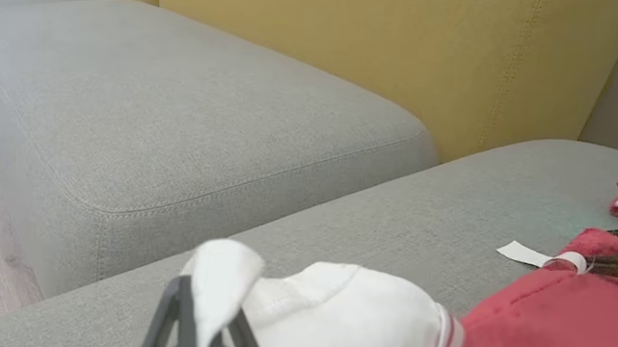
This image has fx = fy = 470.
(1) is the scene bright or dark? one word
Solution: Bright
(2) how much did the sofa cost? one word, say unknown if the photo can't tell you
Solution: Unknown
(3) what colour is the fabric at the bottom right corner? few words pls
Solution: red or pinkish red
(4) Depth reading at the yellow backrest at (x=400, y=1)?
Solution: 82.4 cm
